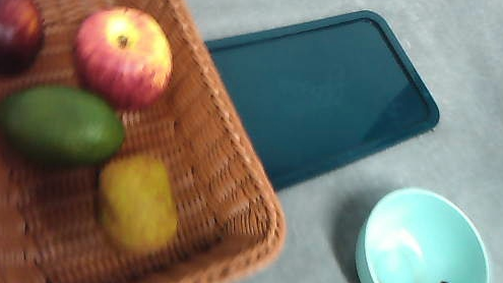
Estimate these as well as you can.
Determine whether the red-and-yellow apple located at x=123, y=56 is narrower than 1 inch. No.
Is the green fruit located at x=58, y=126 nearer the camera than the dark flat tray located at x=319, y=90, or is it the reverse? It's the green fruit.
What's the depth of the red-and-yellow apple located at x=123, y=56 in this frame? 13.2 inches or so.
